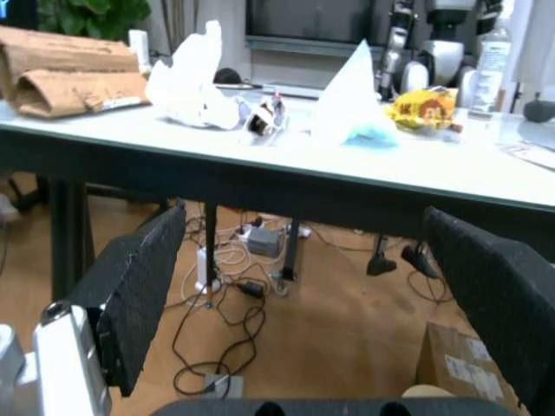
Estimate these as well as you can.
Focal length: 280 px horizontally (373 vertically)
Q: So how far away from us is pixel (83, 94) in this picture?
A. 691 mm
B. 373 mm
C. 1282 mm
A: B
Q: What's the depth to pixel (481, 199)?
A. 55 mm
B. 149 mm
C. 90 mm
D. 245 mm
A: D
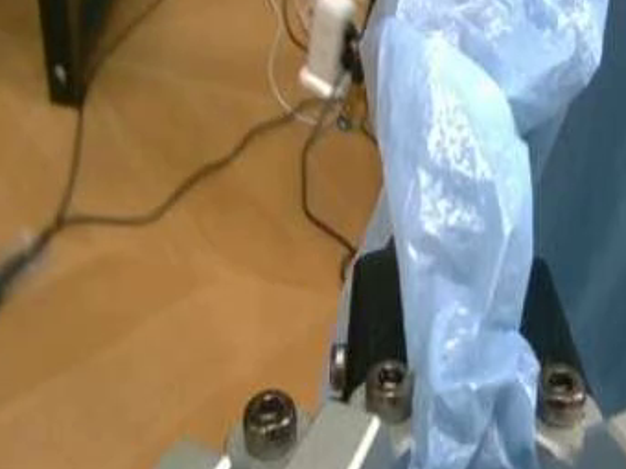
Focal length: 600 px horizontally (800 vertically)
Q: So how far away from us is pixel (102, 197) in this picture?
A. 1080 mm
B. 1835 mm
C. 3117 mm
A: A
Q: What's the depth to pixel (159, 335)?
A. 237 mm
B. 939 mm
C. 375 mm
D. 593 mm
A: B
